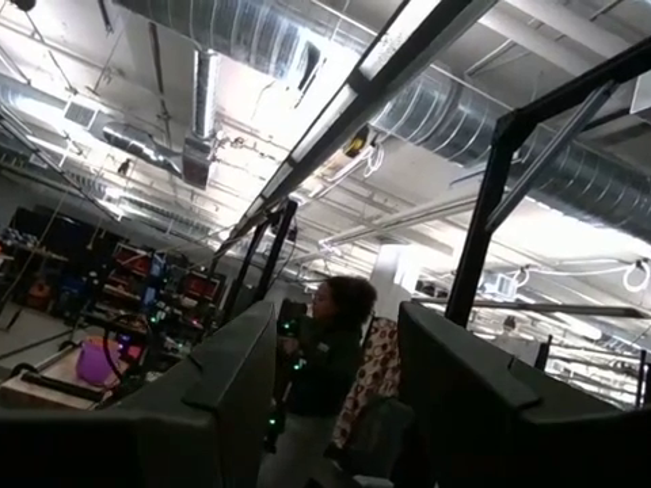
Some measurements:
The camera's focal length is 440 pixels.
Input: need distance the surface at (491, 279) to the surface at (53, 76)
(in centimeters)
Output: ~508.9 cm
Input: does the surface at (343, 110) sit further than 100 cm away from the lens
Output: yep
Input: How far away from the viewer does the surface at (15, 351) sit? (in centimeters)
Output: ~424.2 cm
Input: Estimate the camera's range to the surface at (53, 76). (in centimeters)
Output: ~428.3 cm
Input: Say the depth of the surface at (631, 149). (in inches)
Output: ~111.9 in
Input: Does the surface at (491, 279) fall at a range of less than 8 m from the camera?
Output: yep
